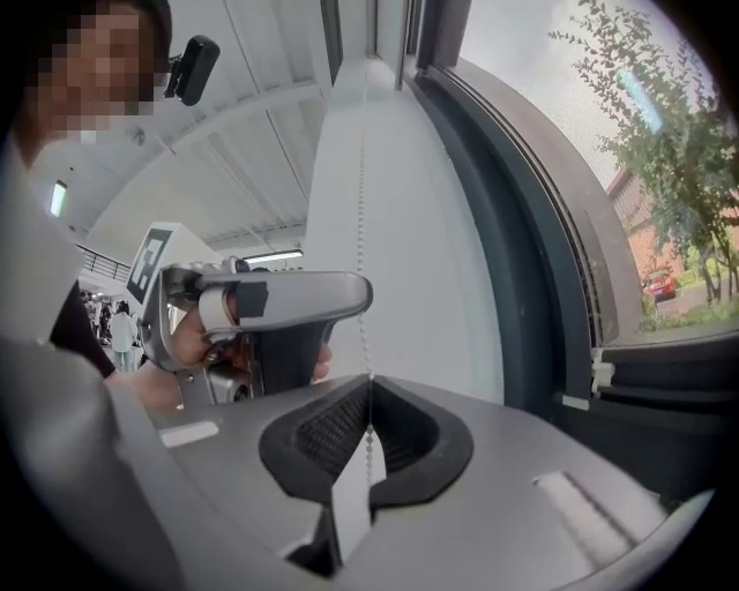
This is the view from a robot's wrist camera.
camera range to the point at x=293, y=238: 2712 mm
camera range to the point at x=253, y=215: 2224 mm
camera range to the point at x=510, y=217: 171 mm
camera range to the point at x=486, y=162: 189 mm
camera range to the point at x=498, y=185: 181 mm
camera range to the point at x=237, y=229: 2453 mm
